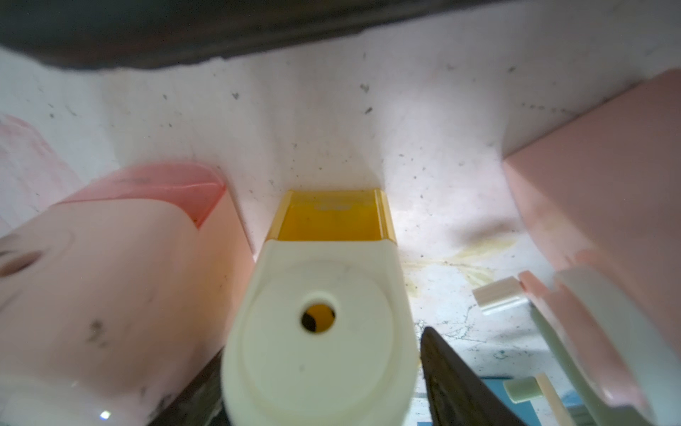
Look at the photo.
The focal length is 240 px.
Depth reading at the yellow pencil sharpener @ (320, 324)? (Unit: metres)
0.064 m.
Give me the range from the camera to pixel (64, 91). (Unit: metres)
0.093 m.
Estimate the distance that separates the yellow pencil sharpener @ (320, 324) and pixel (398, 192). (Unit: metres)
0.067 m.
